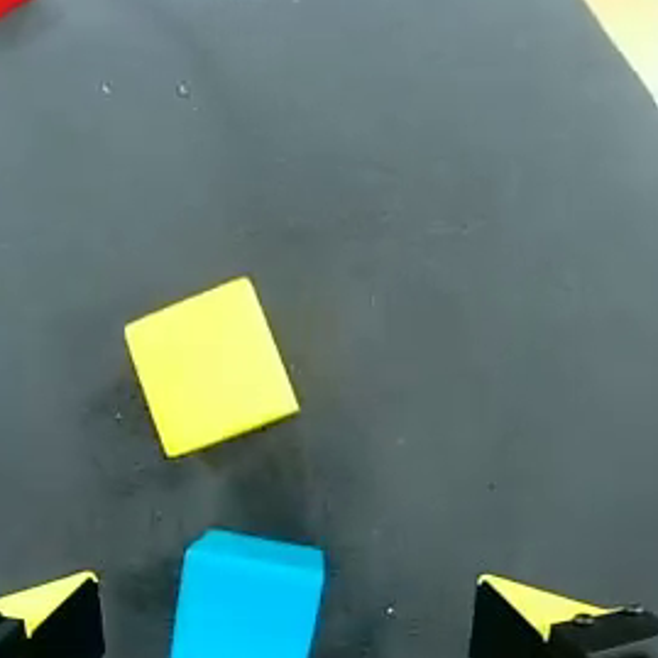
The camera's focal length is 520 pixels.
Q: Am I right that the yellow cube is wider than 52 mm? Return JSON.
A: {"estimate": false}
